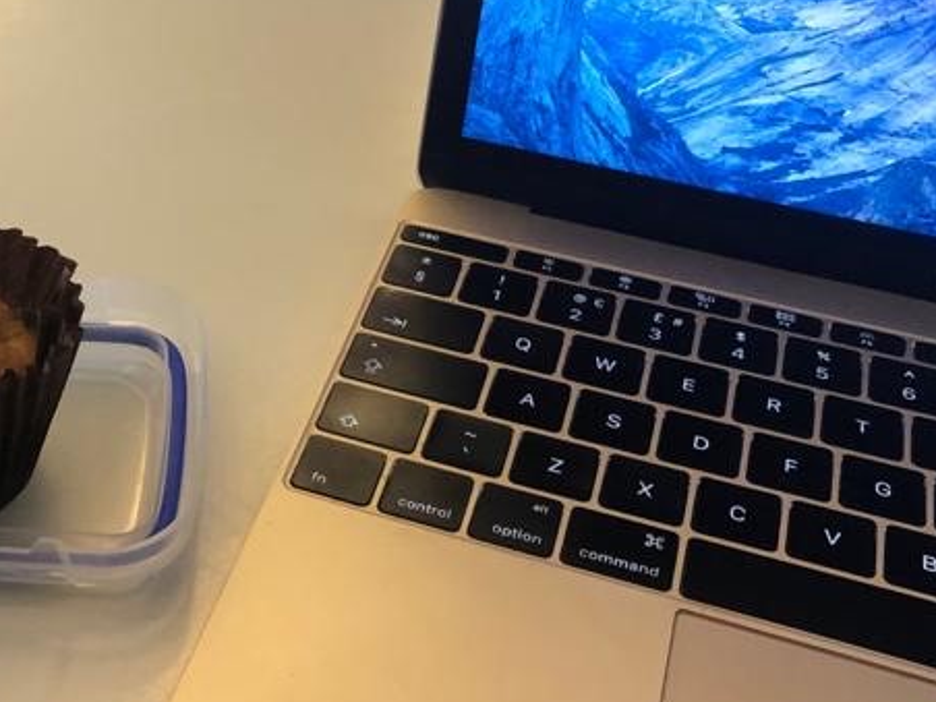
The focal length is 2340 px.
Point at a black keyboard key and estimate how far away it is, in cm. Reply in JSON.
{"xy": [415, 371], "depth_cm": 55.2}
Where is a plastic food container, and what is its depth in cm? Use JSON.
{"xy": [36, 537], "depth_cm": 51.2}
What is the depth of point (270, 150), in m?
0.639
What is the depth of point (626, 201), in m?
0.591
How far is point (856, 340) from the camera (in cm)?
56.7
